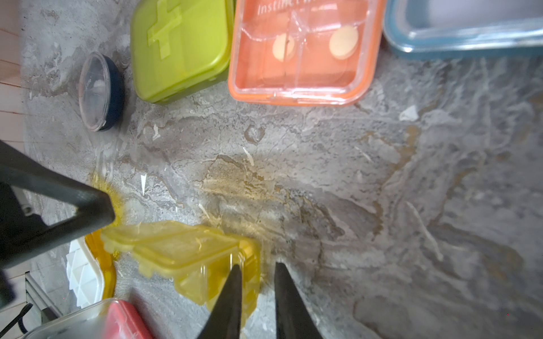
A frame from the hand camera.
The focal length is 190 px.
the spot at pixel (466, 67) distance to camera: 7 cm.
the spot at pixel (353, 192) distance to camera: 9 cm.
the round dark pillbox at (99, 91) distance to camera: 19 cm.
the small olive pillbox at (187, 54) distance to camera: 12 cm.
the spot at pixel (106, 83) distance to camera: 18 cm.
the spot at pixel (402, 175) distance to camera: 8 cm.
